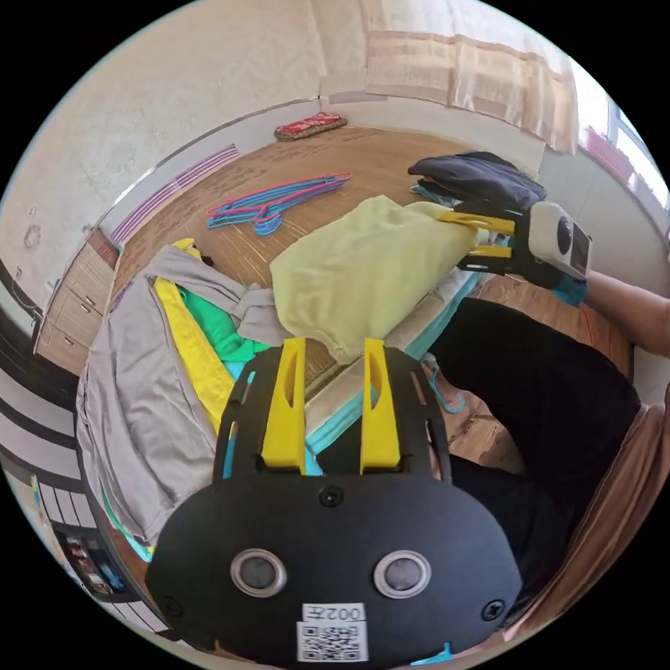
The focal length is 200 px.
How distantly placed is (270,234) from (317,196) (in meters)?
0.204

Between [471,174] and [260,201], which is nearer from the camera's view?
[471,174]

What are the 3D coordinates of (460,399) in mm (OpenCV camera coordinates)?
(496, 253, 692)

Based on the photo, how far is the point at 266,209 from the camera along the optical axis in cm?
47.5

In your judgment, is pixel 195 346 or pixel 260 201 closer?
pixel 195 346

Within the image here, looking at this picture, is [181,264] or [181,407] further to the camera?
[181,264]

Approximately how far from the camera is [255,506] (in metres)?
0.041

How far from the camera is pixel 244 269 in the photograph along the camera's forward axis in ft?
1.362

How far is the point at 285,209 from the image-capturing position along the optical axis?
520 millimetres

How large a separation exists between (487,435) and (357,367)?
75.5 centimetres

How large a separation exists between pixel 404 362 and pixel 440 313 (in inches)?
8.93

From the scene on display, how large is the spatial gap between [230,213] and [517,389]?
0.786 metres

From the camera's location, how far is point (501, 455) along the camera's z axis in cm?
26.0

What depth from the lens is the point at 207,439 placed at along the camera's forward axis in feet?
0.728

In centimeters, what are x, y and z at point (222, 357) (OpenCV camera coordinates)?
(-16.9, 3.3, 27.8)

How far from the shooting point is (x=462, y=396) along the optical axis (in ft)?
2.314

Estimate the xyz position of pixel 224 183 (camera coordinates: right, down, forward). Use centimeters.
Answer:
(-64.5, -87.3, 88.2)

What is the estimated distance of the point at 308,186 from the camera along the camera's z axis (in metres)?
0.541

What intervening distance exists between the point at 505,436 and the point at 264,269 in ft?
2.042

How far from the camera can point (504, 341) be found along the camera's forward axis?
0.770ft

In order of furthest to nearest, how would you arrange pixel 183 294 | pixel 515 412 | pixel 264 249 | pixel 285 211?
pixel 285 211 > pixel 264 249 > pixel 183 294 > pixel 515 412

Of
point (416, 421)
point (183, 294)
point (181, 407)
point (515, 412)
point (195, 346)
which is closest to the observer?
point (416, 421)

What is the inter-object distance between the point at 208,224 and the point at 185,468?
76.6cm
